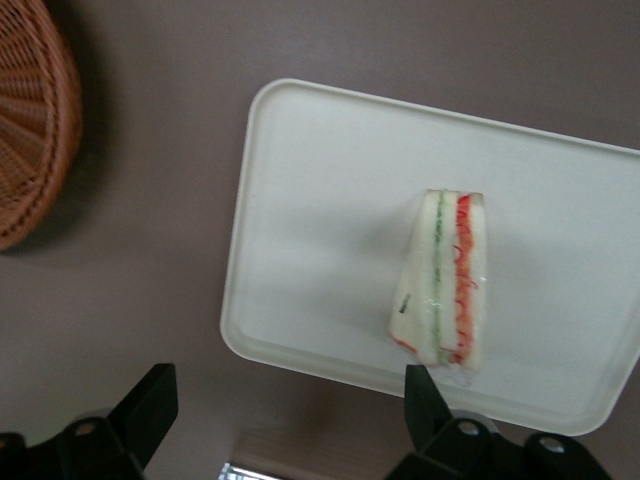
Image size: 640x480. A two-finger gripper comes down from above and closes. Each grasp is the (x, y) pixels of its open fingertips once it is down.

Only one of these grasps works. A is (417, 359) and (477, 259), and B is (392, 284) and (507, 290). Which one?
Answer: B

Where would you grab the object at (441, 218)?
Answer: [[387, 296], [511, 294]]

